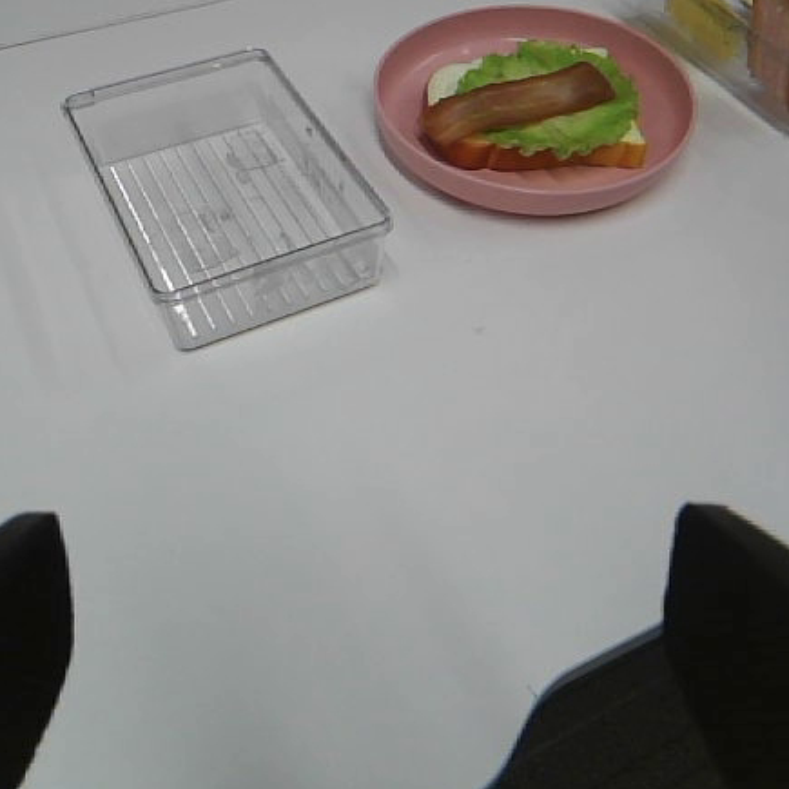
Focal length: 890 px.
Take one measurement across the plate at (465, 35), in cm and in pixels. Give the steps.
Actual size ≈ 20.2 cm
Edge pixels: (376, 110), (693, 110)
Apparent size = 693 - 376 = 317 px
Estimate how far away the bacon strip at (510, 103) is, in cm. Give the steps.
Actual size ≈ 12.0 cm
Edge pixels: (424, 126), (606, 79)
Apparent size = √((606 - 424)² + (126 - 79)²) = 188 px
Distance = focal length × actual size / apparent size = 890 × 12.0 / 188 = 56.8 cm
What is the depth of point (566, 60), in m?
0.594
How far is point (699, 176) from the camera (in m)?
0.568
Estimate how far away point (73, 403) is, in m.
0.454
